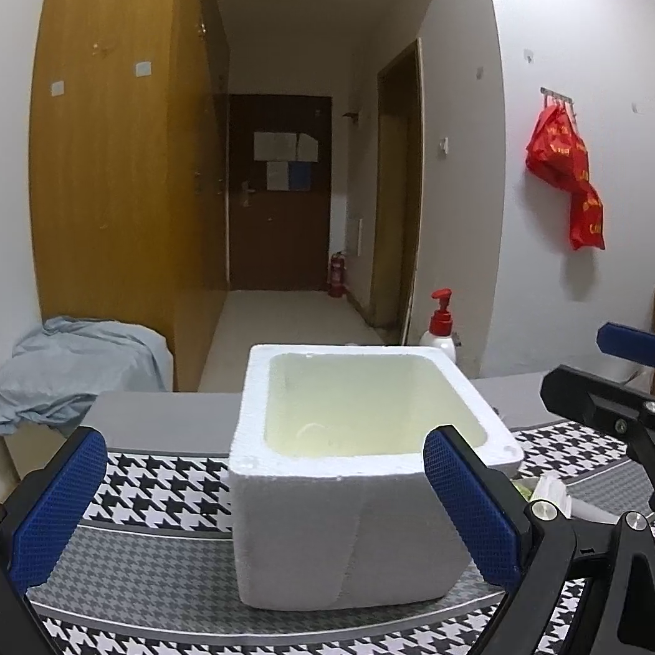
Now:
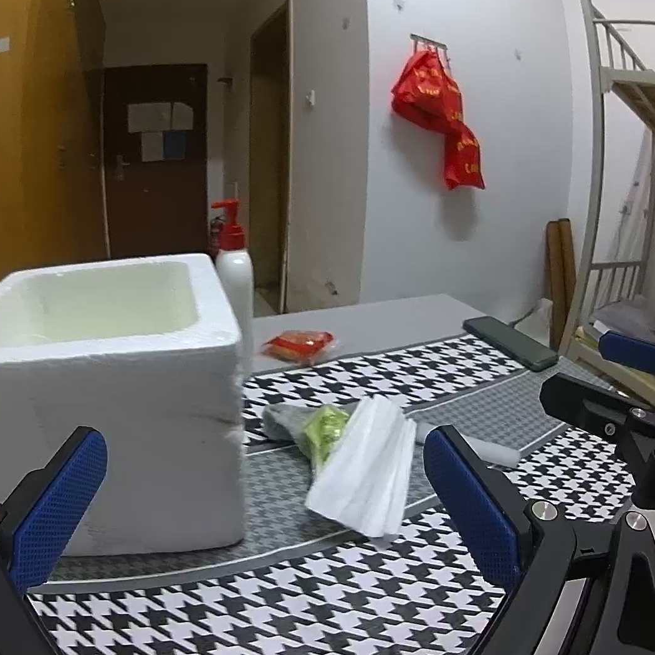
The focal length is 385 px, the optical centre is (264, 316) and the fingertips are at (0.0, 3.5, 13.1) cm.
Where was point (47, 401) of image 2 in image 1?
[375, 510]
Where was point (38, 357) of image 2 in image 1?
[384, 471]
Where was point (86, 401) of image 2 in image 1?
[410, 510]
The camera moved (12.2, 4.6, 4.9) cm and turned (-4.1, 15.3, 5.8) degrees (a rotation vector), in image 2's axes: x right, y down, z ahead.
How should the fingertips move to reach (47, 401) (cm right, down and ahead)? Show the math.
Same point in image 1: (375, 510)
Lens distortion: too large to triangulate
Estimated depth: about 15.8 cm
Right of the camera: about -10.3 cm
Down from the camera: about 4.0 cm
Offset = (right, down, depth) - fingertips = (-10.3, 4.0, 15.8) - (0.0, 3.5, 13.1) = (-10.3, 0.5, 2.7) cm
Would the fingertips close on that exact spot? no
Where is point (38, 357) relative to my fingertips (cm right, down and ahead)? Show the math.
Same point in image 1: (384, 471)
Lens distortion: too large to triangulate
Estimated depth: about 15.1 cm
Right of the camera: about -10.2 cm
Down from the camera: about 1.9 cm
Offset = (right, down, depth) - fingertips = (-10.2, 1.9, 15.1) - (0.0, 3.5, 13.1) = (-10.2, -1.6, 2.0) cm
Would the fingertips close on that exact spot? no
